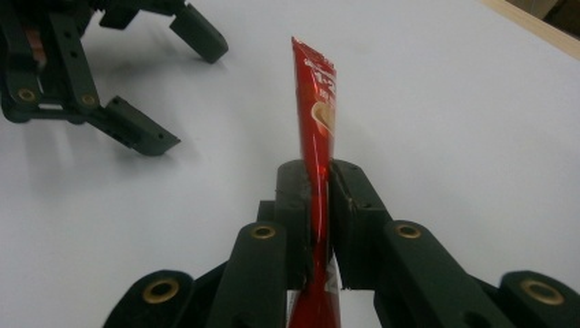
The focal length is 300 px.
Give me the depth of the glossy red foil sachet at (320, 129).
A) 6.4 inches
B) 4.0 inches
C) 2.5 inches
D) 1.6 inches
B
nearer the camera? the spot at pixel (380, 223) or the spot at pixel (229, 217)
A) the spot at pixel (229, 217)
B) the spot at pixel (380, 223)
B
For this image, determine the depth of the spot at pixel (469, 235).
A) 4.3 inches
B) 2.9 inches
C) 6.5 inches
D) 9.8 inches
C
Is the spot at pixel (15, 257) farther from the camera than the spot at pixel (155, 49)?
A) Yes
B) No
B
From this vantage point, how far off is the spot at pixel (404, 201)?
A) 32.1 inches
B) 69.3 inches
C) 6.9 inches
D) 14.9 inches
C
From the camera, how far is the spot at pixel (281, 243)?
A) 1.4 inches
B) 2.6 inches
B
